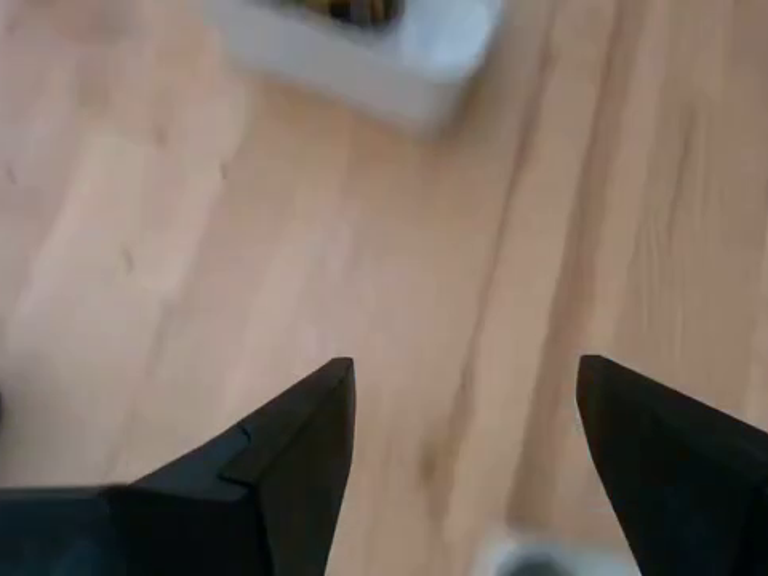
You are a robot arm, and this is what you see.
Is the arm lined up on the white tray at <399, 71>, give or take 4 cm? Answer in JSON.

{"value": false}

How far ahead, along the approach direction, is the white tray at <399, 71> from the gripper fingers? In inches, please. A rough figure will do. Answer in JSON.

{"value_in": 9}

